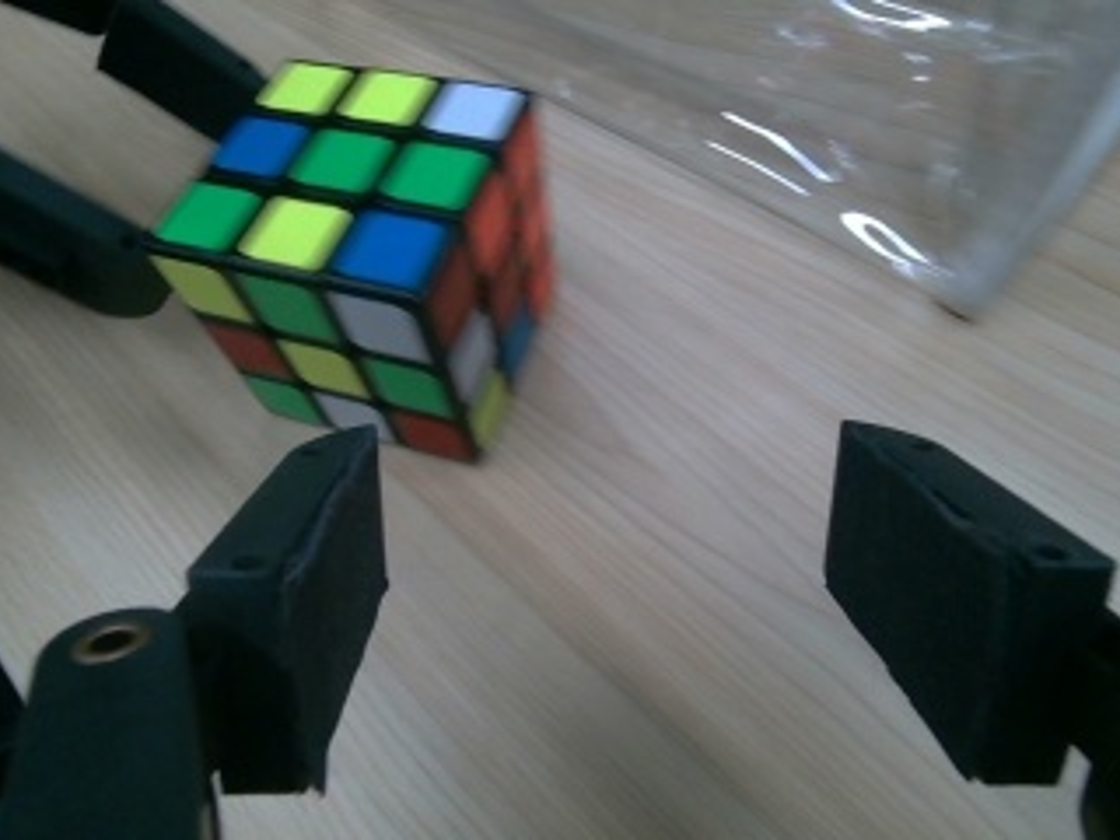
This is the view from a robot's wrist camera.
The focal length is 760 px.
the depth at the cube (inches)? Leave out the unit. -> 5.1
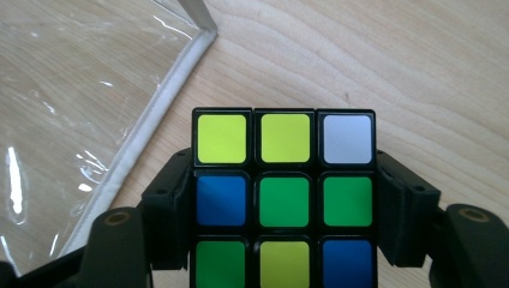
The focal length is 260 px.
the depth at the cube (inches)? Leave out the unit. -> 3.1
